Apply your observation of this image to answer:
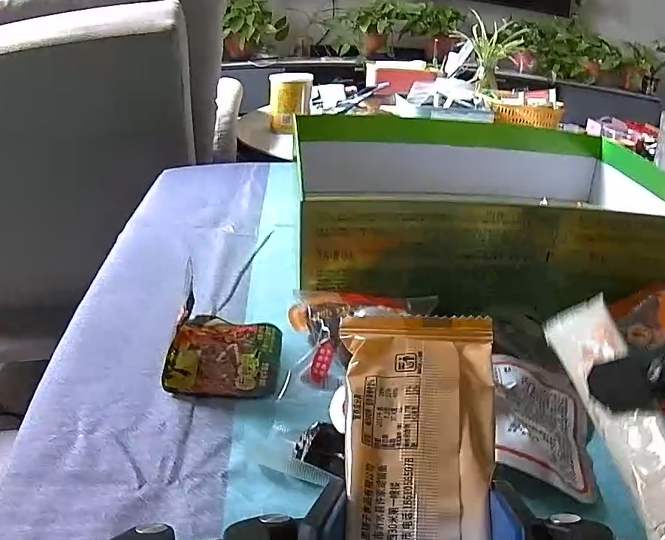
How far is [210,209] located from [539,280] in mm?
263

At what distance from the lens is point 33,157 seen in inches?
25.14

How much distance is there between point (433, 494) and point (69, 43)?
1.938 ft

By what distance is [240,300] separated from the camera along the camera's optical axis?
1.027ft

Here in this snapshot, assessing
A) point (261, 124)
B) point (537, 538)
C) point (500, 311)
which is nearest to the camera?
point (537, 538)

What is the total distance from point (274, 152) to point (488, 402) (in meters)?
0.883

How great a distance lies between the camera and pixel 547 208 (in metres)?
0.269

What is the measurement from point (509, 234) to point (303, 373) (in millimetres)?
123

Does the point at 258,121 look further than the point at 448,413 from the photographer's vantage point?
Yes

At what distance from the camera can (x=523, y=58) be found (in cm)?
257.4

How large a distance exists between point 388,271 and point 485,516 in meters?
0.162

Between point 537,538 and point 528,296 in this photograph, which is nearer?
point 537,538

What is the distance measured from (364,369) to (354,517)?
0.143 ft

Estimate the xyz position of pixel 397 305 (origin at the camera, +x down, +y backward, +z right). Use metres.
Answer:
(0.017, -0.275, 0.032)

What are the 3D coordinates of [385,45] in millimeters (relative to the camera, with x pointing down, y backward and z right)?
(-1048, -2466, 211)

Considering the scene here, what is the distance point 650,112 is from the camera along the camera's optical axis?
2.709 metres

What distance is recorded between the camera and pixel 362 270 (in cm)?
27.8

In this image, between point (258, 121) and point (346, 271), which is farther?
point (258, 121)

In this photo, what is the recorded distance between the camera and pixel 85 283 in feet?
2.779

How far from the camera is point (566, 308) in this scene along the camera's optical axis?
0.979 ft

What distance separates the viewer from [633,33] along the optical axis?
2.671 m

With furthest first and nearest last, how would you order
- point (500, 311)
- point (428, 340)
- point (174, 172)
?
point (174, 172)
point (500, 311)
point (428, 340)

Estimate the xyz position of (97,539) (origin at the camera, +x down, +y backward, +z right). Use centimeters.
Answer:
(8.8, -16.6, -8.4)
